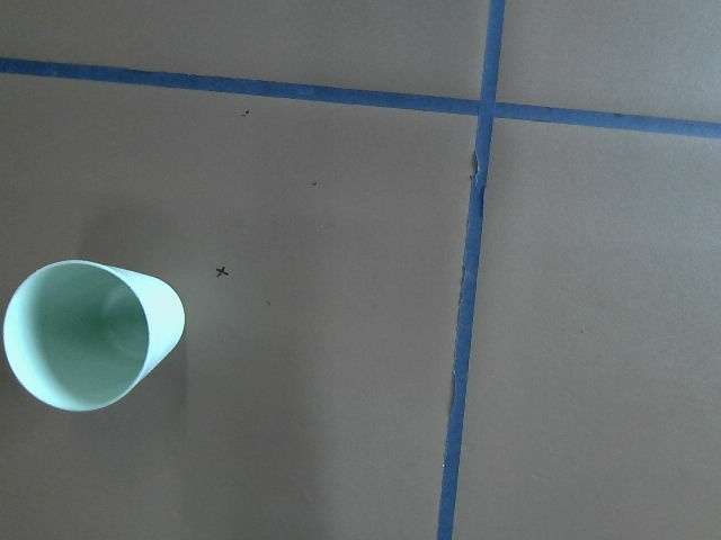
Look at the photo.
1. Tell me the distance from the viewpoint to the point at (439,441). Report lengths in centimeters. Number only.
35.1
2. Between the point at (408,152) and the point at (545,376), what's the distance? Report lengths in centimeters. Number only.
17.6
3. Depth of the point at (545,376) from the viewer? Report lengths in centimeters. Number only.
35.0
